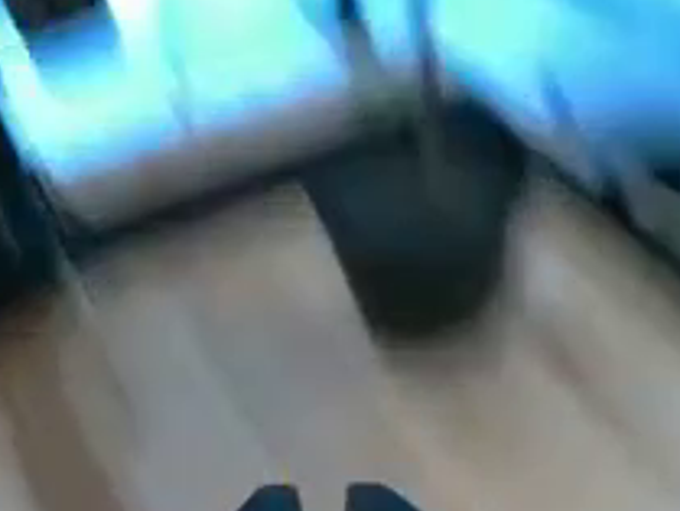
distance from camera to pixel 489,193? 56.1cm
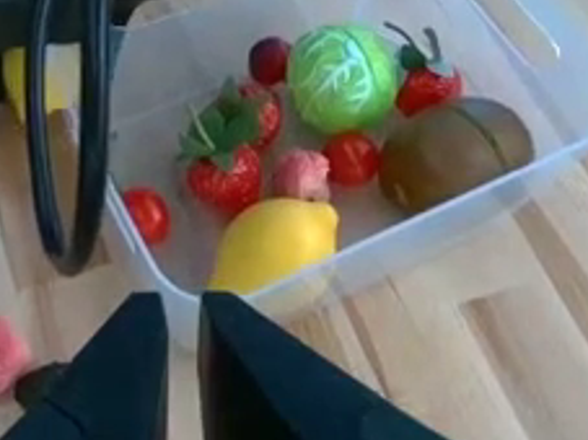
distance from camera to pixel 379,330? 37.0cm
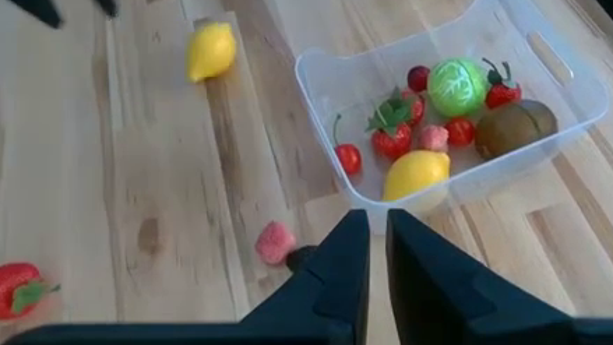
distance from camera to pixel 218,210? 37.2cm
